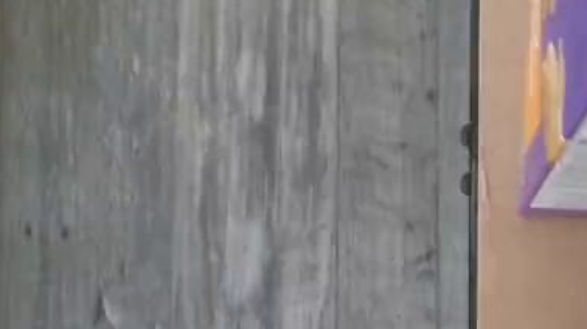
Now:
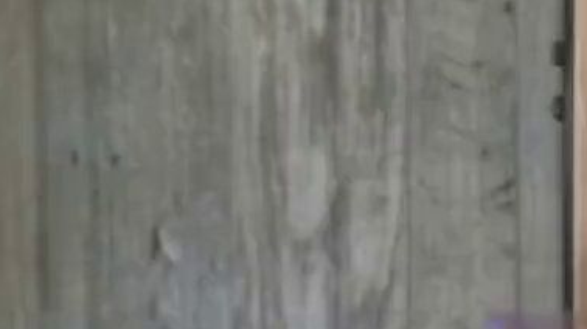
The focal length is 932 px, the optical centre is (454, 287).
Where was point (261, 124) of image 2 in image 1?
[201, 200]
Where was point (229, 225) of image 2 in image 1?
[168, 292]
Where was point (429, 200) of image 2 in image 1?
[356, 270]
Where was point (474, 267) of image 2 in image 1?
out of view
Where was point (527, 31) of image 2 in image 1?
[447, 119]
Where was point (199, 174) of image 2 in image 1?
[142, 245]
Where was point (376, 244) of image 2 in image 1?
[306, 310]
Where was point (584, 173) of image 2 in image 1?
[486, 243]
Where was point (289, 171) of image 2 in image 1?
[226, 243]
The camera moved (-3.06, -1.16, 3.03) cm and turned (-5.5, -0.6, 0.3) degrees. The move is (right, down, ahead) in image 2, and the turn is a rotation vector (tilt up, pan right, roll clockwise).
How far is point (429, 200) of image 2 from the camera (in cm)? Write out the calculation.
Match in image 1: (356, 270)
Lens distortion: small
With the camera's turn undone = (356, 270) rotated by (5.5, 0.6, -0.3) degrees = (365, 181)
Disparity in x = 365 − 429 = -64 px
Pixels from centre = 365 − 454 = -89 px
Depth = (focal length × move right − pixels from centre × move ahead) ÷ disparity = (932 × (-3.06) − (-89) × 3.03) ÷ (-64) = (-2851.92 − (-269.67)) ÷ (-64) = -2582.25 ÷ (-64) = 40.3 cm
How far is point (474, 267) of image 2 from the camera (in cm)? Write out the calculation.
Match in image 1: out of view, so can't triangulate
Depth by eye ≈ 40.3 cm
